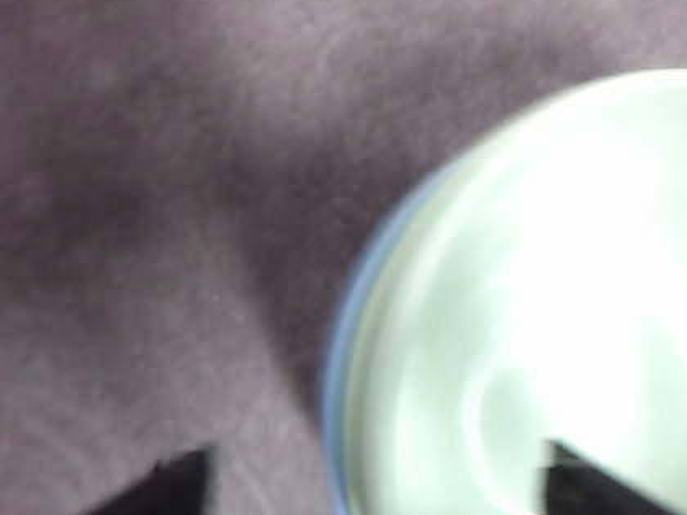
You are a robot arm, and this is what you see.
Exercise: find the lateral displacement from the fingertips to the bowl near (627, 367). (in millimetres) I'd say 73 mm right.
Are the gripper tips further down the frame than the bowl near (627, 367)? Yes.
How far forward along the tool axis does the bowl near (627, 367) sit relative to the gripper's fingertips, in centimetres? About 8.3 cm.
